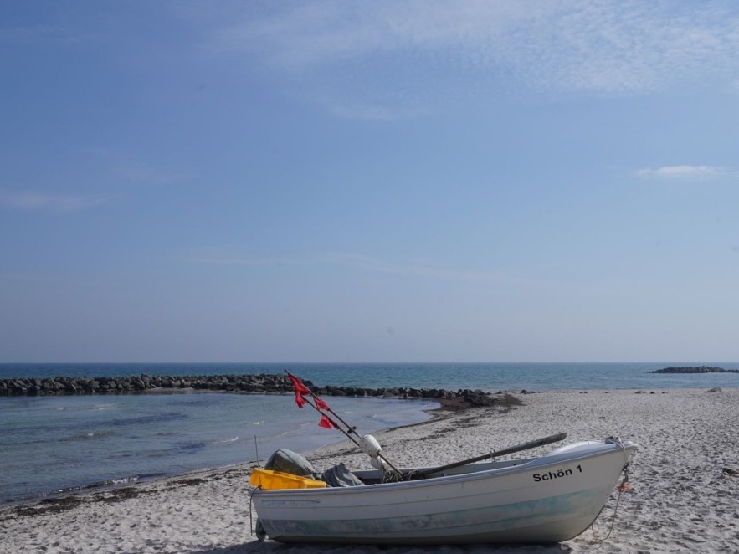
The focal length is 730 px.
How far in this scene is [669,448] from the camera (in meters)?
16.6

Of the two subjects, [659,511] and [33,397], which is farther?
[33,397]

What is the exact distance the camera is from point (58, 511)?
13247 mm

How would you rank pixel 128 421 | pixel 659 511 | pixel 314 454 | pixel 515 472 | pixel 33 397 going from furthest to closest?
pixel 33 397 > pixel 128 421 > pixel 314 454 > pixel 659 511 > pixel 515 472

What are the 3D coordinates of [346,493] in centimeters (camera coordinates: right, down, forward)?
(-26, 248, 839)

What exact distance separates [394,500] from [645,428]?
16.4 m

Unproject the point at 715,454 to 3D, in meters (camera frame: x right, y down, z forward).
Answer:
(6.97, 3.59, 14.84)

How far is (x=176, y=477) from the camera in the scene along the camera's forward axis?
56.5ft

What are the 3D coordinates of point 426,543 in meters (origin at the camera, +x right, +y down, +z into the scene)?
(0.65, 3.04, 8.36)

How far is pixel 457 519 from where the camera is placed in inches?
319

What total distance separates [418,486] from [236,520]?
14.1ft

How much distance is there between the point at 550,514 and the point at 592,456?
775 millimetres

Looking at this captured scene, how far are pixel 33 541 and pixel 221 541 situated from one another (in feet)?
10.1

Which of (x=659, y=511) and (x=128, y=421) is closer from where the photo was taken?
(x=659, y=511)

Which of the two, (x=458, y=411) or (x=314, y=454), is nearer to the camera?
(x=314, y=454)

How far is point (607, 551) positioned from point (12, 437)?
23323 mm

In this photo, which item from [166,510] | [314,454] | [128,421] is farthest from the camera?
[128,421]

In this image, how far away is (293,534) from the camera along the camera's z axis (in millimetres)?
8852

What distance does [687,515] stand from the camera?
929 cm

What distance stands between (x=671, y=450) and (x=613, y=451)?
370 inches

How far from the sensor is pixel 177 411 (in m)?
38.6

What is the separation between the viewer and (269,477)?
9305 millimetres

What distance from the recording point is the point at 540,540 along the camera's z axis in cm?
807
